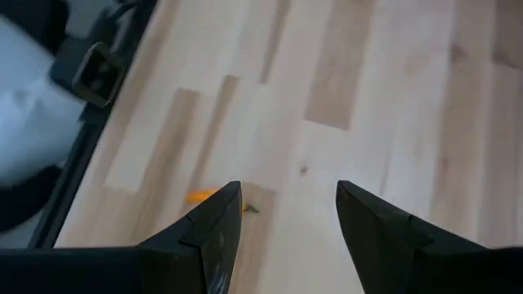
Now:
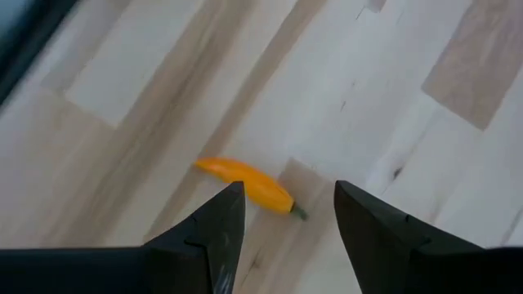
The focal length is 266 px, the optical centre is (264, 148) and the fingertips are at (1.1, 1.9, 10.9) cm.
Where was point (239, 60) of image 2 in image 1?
[194, 134]
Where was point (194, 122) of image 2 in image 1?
[179, 175]
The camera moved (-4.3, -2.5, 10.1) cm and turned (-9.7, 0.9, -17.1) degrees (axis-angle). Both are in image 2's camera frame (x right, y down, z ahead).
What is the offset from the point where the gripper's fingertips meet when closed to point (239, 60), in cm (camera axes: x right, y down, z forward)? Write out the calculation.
In image 1: (194, 134)
Lens distortion: small
With the camera's turn undone = (194, 134) rotated by (9.7, -0.9, 17.1) degrees = (202, 67)
Parallax in x = 202 - 239 = -37 px
Pixels from centre = 202 - 264 = -62 px
Depth = (focal length * move right - pixels from centre * move ahead) / parallax = (266 * (-4.3) - (-62) * 10.1) / (-37) = (-1143.8 - (-626.2)) / (-37) = -517.6 / (-37) = 14.0 cm
Right of the camera = (x - centre x) * depth / focal length = (239 - 264) * 14.0 / 266 = -1.3 cm
Down from the camera = (y - centre y) * depth / focal length = (60 - 148) * 14.0 / 266 = -4.6 cm
Offset = (right, down, depth) - fingertips = (-1.3, -4.6, 14.0) - (1.1, 1.9, 10.9) = (-2.4, -6.5, 3.1) cm
Would the fingertips close on that exact spot? no
